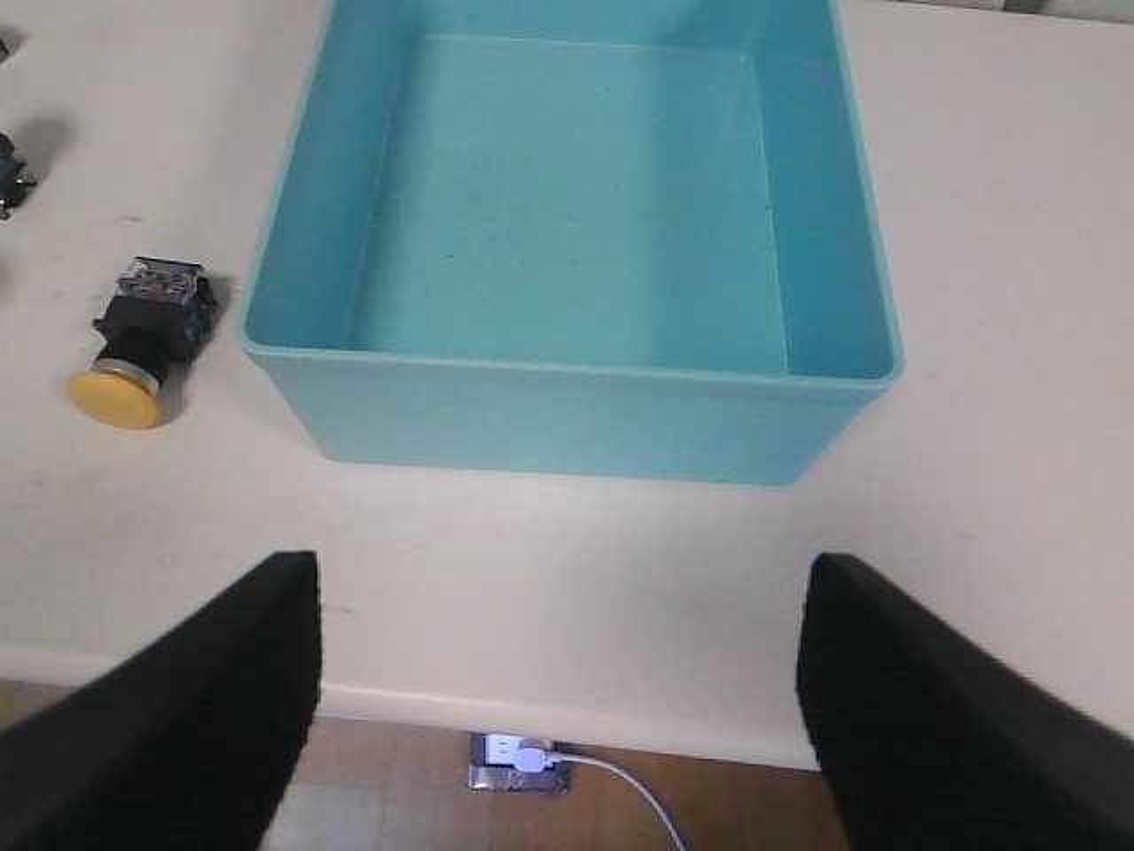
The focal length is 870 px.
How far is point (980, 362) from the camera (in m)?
0.45
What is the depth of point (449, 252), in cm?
46.0
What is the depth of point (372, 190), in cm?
47.6
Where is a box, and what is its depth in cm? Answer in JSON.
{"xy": [567, 417], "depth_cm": 34.5}
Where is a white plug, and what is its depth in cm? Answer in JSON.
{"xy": [523, 761], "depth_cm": 105.5}
